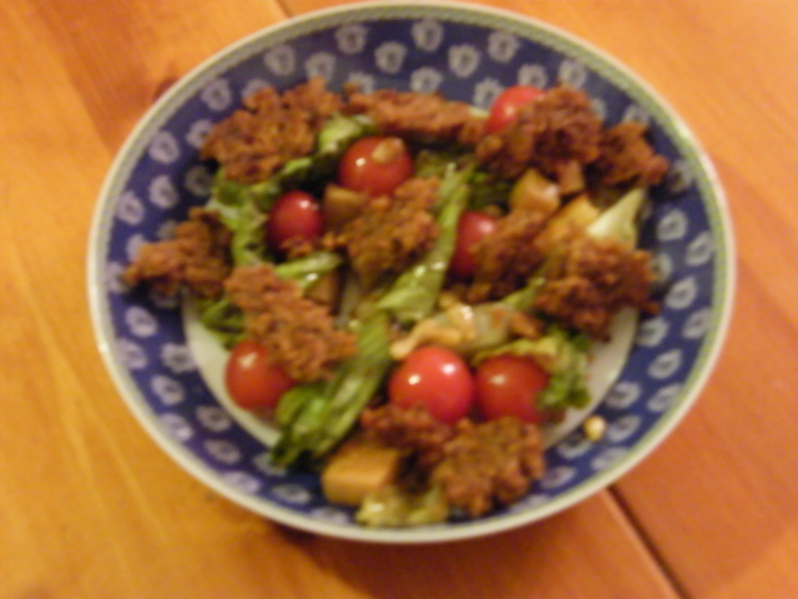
- The shredded lettuce at <436, 261> — depth in centimetres? A rough figure will do. Write numbers in words.
- forty centimetres
- I need to know if the red cherry tomato at <434, 384> is closer than 60 centimetres to the camera.
- yep
- Distance of the surface at <316, 374> from camera < 91 centimetres?
- yep
- From the camera, how far is the yellow vegetable piece at <359, 471> in centimetres? A rough figure will do. Write numbers in words.
- thirty-six centimetres
- Distance of the surface at <137, 376> from the lens in centimetres? A rough figure will do. Write numbers in words.
- thirty-seven centimetres
- Depth to the surface at <693, 201>, please. (in centimetres) A rough figure will do. Write numbers in words.
- thirty-nine centimetres
